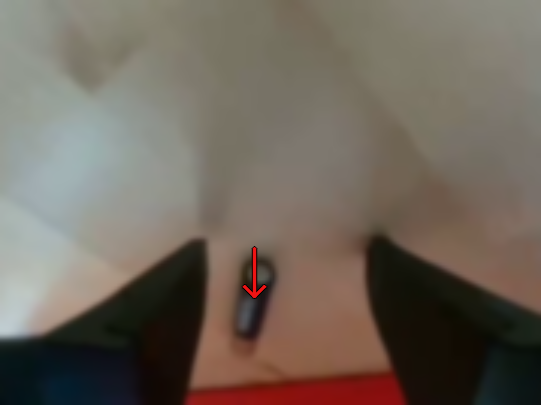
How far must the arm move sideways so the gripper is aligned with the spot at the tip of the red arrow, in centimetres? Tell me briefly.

Best guess: 1.1 centimeters to the left.

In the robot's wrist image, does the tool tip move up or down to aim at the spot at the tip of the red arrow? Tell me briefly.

Head down to aim at the spot at the tip of the red arrow.

